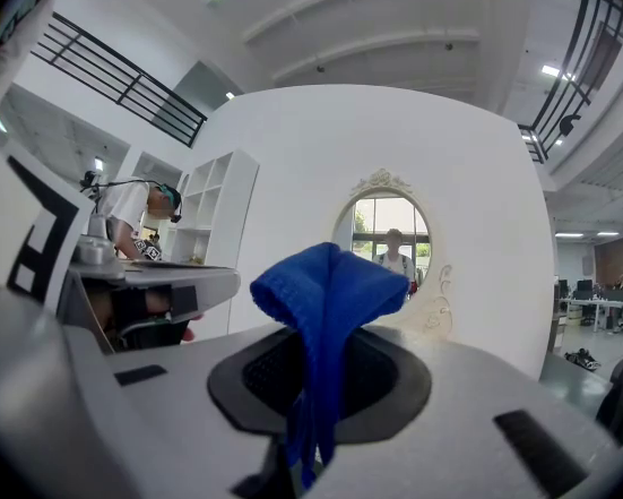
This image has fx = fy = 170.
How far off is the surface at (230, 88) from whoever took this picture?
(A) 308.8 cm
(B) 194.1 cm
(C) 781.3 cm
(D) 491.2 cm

(A)

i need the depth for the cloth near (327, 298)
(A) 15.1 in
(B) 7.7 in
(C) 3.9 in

(C)

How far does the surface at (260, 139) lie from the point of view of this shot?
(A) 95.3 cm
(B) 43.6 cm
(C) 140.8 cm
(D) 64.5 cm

(C)

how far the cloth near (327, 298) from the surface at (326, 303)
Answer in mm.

3 mm

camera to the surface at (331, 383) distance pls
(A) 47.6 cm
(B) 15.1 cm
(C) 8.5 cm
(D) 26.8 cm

(C)

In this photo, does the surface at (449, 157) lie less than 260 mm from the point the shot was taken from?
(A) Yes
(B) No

(B)

